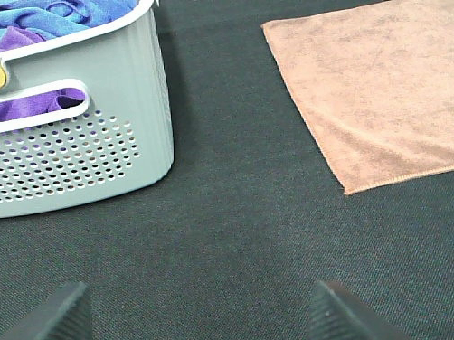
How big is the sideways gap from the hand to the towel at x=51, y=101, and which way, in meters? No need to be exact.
0.13 m left
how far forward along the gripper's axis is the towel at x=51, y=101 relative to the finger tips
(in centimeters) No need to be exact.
32 cm
